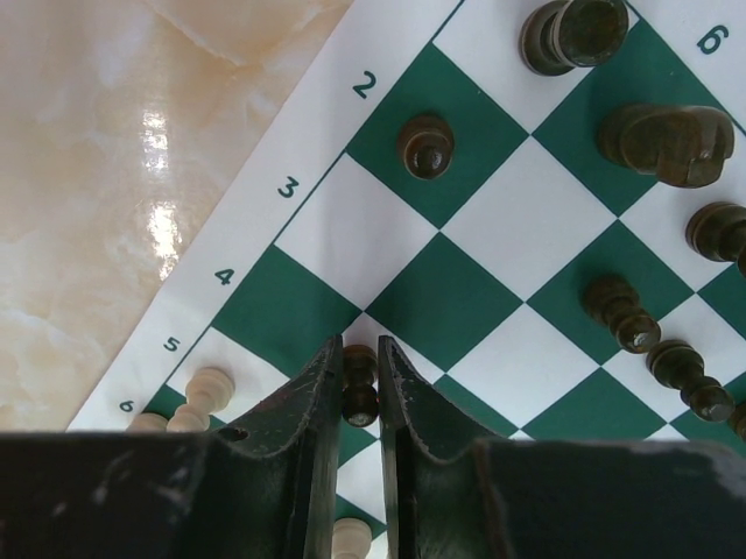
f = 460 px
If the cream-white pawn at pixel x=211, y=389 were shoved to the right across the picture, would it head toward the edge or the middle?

the middle

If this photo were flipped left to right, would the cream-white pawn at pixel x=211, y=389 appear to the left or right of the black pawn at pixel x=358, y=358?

right

